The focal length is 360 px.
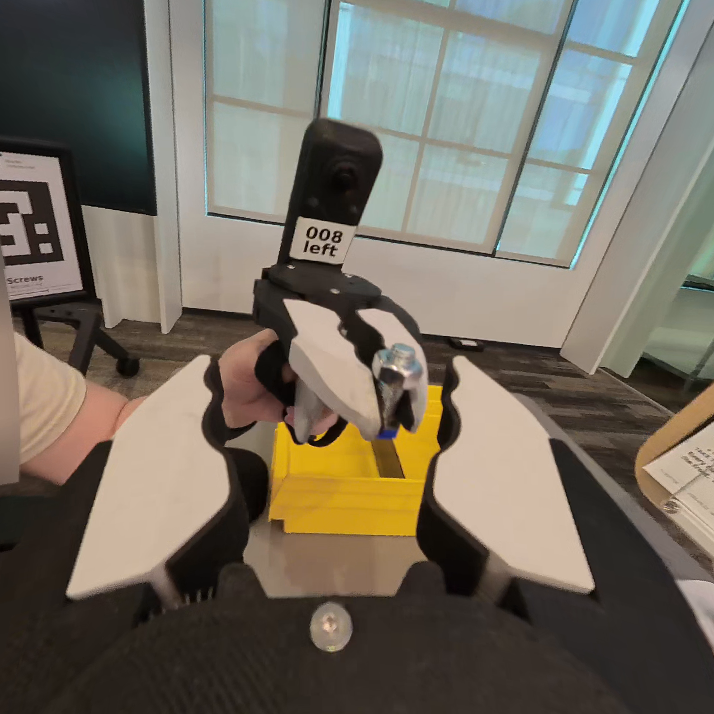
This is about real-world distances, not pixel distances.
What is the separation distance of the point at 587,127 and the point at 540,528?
3.615m

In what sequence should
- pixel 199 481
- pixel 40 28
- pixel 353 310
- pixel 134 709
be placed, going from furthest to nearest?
pixel 40 28
pixel 353 310
pixel 199 481
pixel 134 709

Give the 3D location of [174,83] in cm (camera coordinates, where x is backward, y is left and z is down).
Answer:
(-225.9, 114.1, -167.0)

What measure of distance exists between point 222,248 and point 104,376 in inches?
50.06

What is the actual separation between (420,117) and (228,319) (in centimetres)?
201.7

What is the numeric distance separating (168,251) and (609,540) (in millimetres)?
2748

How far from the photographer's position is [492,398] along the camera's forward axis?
0.104 m

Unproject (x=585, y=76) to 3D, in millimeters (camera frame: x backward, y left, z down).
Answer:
(-2696, -1547, -1909)

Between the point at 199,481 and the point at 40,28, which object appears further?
the point at 40,28

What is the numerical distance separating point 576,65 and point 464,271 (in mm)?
1474

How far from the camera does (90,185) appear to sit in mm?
1155

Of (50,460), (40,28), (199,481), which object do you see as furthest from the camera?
(40,28)

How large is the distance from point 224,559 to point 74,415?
1.205 ft

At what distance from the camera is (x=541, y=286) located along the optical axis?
3.234 meters

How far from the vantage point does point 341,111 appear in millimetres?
2542

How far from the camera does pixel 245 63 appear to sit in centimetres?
234.8

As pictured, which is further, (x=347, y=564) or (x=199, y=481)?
(x=347, y=564)

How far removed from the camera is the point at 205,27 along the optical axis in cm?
224.3

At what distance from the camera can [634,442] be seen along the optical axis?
7.441 feet

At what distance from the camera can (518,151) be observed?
2.827 metres

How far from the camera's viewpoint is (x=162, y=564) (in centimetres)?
5.8

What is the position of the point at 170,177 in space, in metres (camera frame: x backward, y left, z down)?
(-2.340, 1.219, -1.146)
